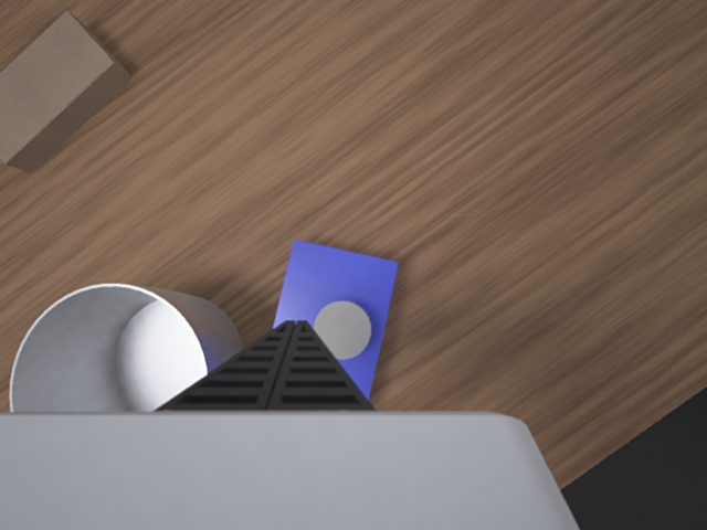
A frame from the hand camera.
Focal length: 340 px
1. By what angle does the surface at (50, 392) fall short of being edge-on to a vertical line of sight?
about 5°
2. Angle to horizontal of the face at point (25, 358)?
about 87°
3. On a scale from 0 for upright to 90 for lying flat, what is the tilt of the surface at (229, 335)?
about 8°
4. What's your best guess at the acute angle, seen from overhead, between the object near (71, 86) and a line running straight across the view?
about 42°
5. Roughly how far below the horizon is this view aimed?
about 84°
